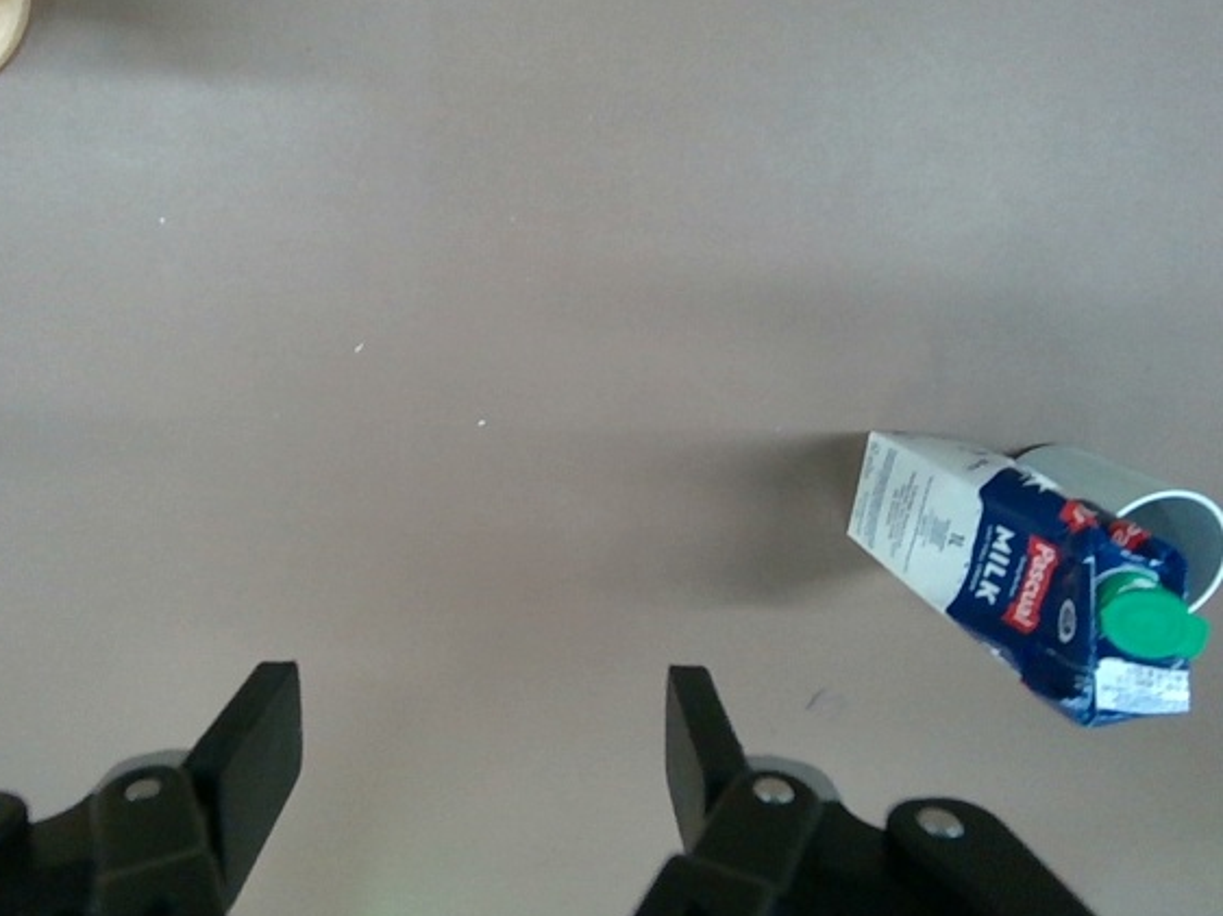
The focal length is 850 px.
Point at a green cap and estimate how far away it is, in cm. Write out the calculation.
Pixel: (1143, 616)
Edge pixels: (1125, 652), (1172, 593)
Size in the image = sqrt((1172 - 1125)^2 + (652 - 593)^2) = 75 px
Physical size: about 3.1 cm
Distance from the camera = focal length * physical size / size in the image = 850 * 3.1 / 75 = 35.1 cm
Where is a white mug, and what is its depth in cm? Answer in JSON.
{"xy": [1187, 518], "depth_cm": 47.0}
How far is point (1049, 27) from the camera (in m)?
0.475
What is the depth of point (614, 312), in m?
0.501
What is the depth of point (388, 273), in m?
0.488
